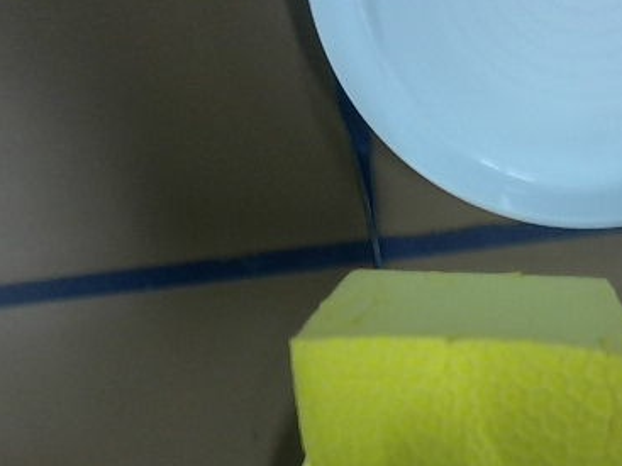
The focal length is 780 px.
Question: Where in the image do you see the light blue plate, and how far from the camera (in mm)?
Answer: (607, 17), 258 millimeters

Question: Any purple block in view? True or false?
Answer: false

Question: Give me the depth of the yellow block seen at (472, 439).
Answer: 133 millimeters

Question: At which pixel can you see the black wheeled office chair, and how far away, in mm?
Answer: not in this picture

